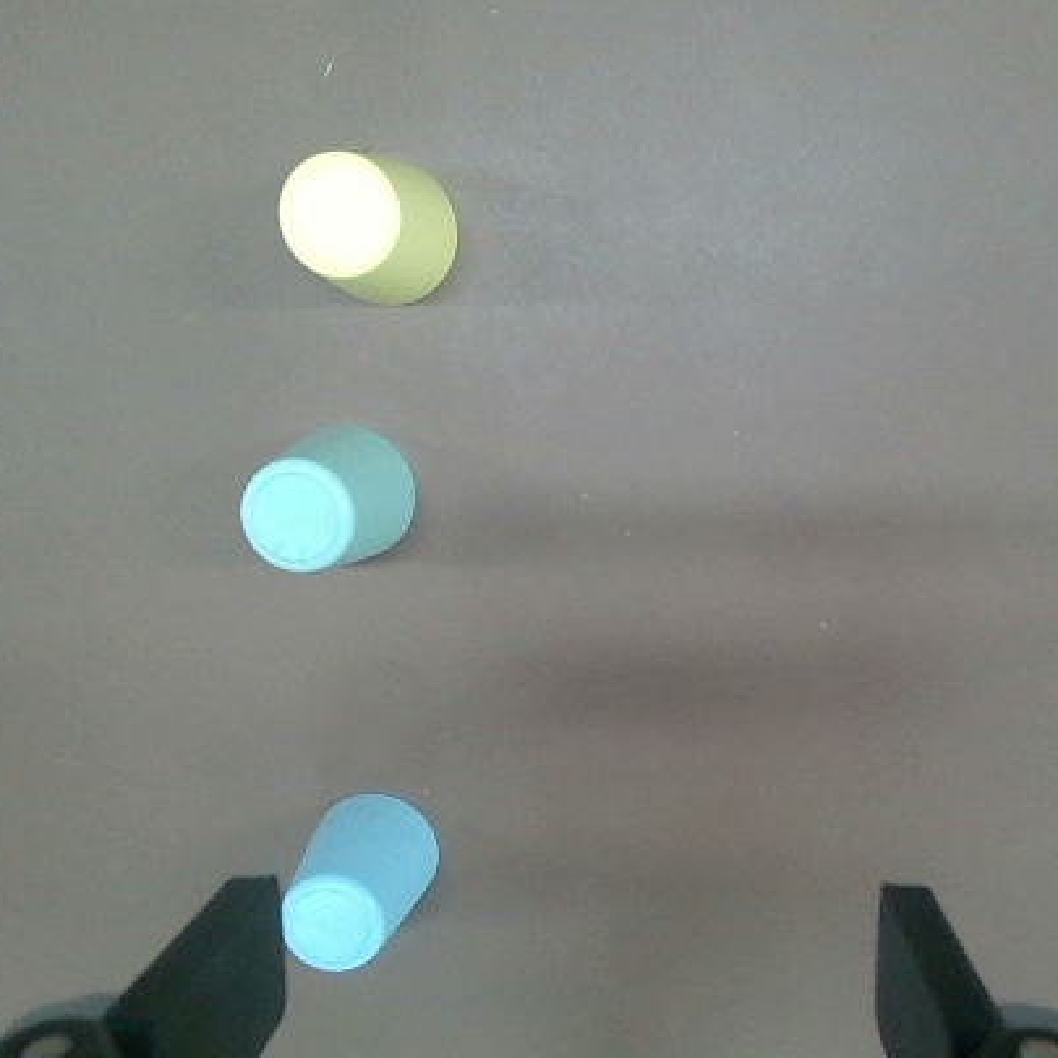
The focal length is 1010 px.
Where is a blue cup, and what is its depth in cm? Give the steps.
Position in the image: (369, 863)
Edge pixels: (317, 969), (401, 800)
Apparent size = sqrt((401 - 317)**2 + (969 - 800)**2) = 189 px
Physical size ~ 10.1 cm
Distance from the camera = focal length * physical size / apparent size = 1010 * 10.1 / 189 = 54.0 cm
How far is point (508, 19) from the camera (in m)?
0.52
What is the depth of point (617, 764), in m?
0.60
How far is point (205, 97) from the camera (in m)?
0.53
